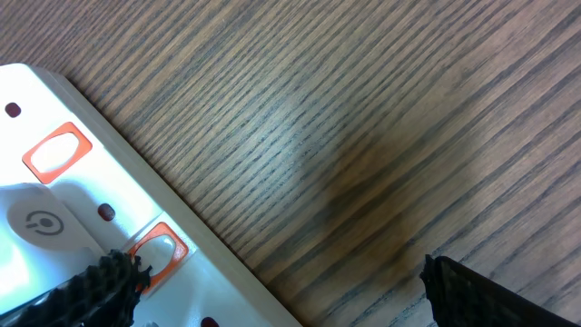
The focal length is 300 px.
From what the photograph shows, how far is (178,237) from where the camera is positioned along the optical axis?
10.7 centimetres

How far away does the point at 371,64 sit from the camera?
4.56 inches

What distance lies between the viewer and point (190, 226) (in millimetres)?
114

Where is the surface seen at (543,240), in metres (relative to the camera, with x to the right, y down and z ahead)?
(0.093, 0.029, 0.107)

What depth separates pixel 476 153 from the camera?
0.361 feet

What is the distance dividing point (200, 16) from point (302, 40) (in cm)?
4.6

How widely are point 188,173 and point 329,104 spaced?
0.066 m

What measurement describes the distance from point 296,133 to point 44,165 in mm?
95

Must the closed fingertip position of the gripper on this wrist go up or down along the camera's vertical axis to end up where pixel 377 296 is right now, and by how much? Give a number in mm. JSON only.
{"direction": "down", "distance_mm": 18}

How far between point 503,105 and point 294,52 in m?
0.082

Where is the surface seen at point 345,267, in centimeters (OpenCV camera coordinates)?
(2.3, 4.2, 11.6)

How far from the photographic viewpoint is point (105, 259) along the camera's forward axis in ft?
0.297

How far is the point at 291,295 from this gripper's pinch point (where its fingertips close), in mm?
32

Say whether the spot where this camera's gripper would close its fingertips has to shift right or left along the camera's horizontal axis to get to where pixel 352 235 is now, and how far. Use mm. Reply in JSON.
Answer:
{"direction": "right", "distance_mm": 26}

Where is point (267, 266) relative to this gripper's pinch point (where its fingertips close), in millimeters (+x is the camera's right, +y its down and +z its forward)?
(-8, 8, 26)

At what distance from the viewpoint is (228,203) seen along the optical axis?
124mm

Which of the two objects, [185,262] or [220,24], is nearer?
[185,262]

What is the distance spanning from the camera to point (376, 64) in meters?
0.116

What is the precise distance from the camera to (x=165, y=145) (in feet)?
0.422

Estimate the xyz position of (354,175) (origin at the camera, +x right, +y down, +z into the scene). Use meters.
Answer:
(0.026, 0.005, 0.116)

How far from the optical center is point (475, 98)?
0.110 meters

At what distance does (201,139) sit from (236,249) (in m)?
0.049

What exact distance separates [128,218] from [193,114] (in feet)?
0.160
